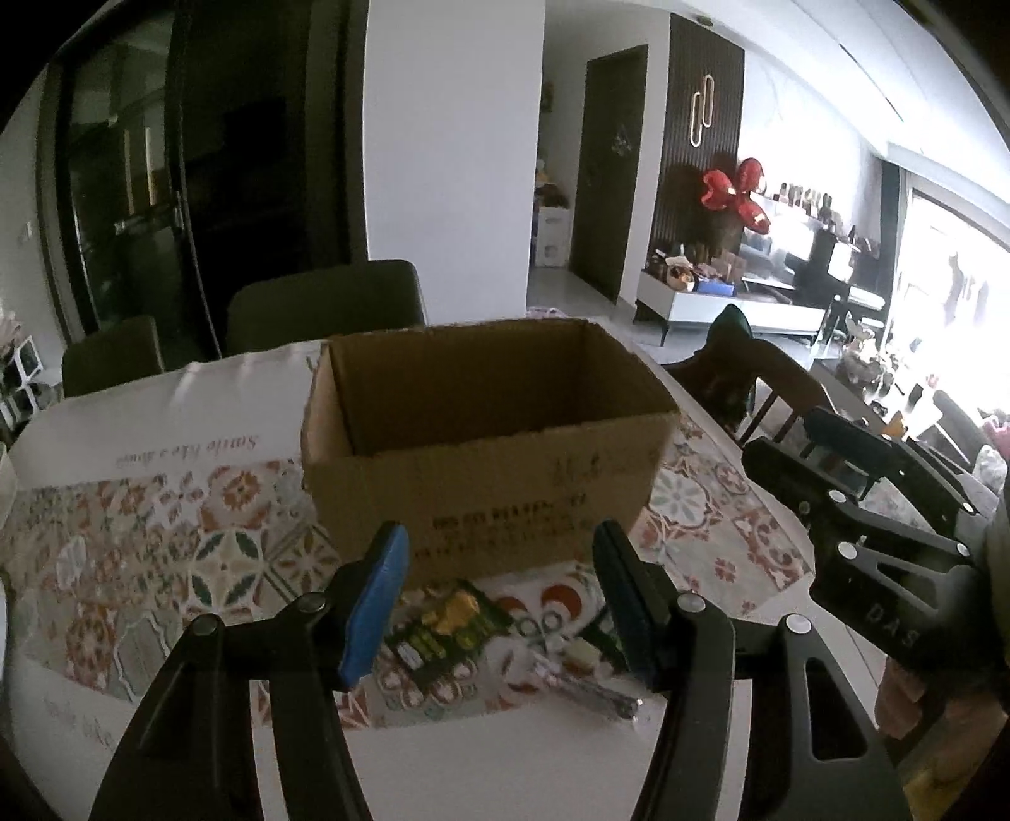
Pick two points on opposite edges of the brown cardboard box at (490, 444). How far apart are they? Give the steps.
Real size ≈ 19.9 cm
Edge pixels: (479, 325), (502, 572)
Apparent size = √((502 - 479)² + (572 - 325)²) = 248 px
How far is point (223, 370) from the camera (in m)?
0.535
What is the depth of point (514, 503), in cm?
23.6
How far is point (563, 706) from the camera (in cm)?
21.7
